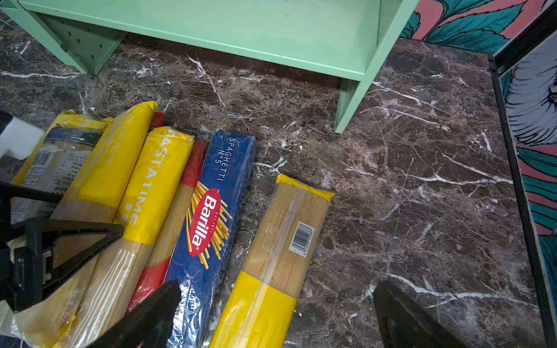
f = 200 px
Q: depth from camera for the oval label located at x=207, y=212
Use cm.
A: The depth is 25.8 cm.
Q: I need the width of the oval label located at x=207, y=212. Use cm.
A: roughly 3.3 cm
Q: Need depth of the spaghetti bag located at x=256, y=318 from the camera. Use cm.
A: Approximately 22.9 cm.
